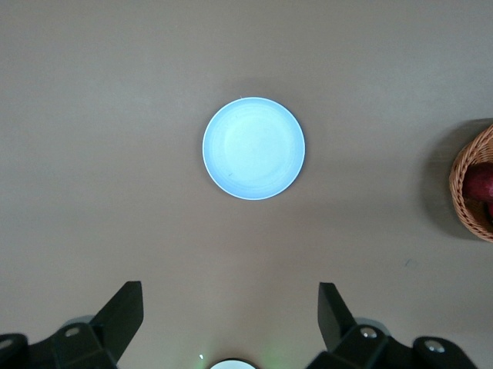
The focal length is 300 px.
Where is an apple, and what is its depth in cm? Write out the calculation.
Pixel: (481, 185)
Edge pixels: (477, 164), (477, 200)
Size in the image = 200 − 164 = 36 px
Physical size ≈ 6.6 cm
Distance = focal length × physical size / size in the image = 300 × 6.6 / 36 = 55.0 cm
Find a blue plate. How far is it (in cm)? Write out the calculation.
Pixel: (255, 148)
Edge pixels: (202, 148), (305, 148)
Size in the image = 305 − 202 = 103 px
Physical size ≈ 20.1 cm
Distance = focal length × physical size / size in the image = 300 × 20.1 / 103 = 58.5 cm
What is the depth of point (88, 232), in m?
0.65
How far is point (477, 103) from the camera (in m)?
0.57
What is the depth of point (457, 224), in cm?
62.2
